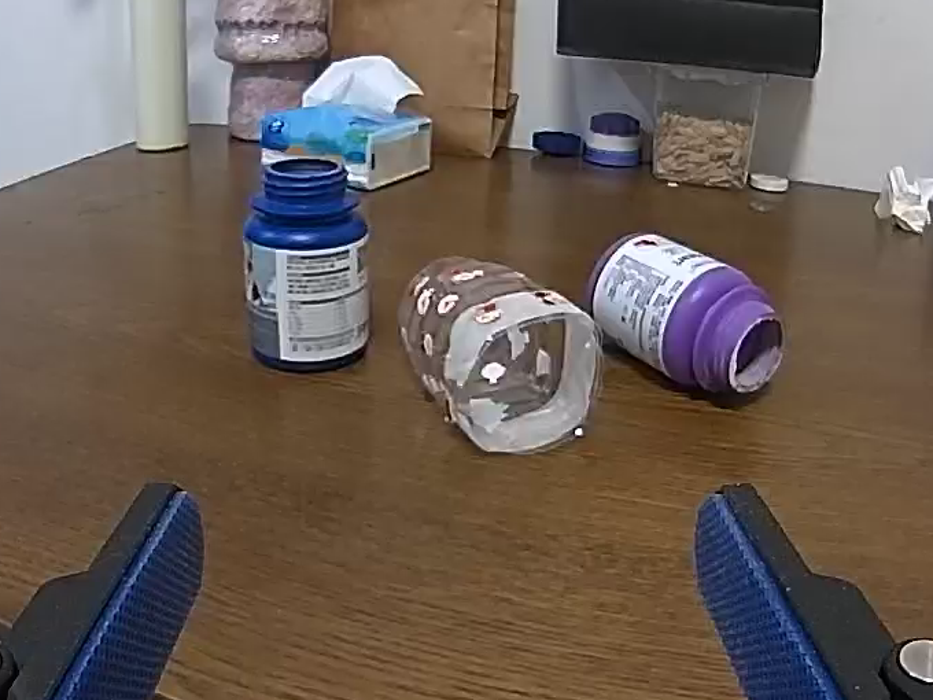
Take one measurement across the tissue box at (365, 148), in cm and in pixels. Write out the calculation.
Physical size ~ 16.2 cm
Edge pixels: (261, 131), (429, 159)
Apparent size = sqrt((429 - 261)**2 + (159 - 131)**2) = 170 px
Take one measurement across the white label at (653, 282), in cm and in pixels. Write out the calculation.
Physical size ~ 5.8 cm
Edge pixels: (621, 345), (675, 242)
Apparent size = sqrt((675 - 621)**2 + (345 - 242)**2) = 116 px
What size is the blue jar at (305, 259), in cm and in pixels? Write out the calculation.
Physical size ~ 10.4 cm
Edge pixels: (304, 158), (308, 369)
Apparent size = sqrt((308 - 304)**2 + (369 - 158)**2) = 211 px
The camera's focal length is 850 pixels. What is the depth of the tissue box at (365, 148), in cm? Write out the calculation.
Distance = focal length * physical size / apparent size = 850 * 16.2 / 170 = 81.0 cm
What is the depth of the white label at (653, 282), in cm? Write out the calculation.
Distance = focal length * physical size / apparent size = 850 * 5.8 / 116 = 42.5 cm
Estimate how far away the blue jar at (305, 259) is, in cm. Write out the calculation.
Distance = focal length * physical size / apparent size = 850 * 10.4 / 211 = 41.9 cm
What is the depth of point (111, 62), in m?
1.102
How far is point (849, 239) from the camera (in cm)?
66.7
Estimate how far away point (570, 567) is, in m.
0.284
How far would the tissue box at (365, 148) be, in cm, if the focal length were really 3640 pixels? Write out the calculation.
Distance = focal length * physical size / apparent size = 3640 * 16.2 / 170 = 346.9 cm
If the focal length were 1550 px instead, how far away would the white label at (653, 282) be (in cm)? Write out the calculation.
Distance = focal length * physical size / apparent size = 1550 * 5.8 / 116 = 77.5 cm
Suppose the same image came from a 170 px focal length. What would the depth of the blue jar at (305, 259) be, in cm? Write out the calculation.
Distance = focal length * physical size / apparent size = 170 * 10.4 / 211 = 8.4 cm
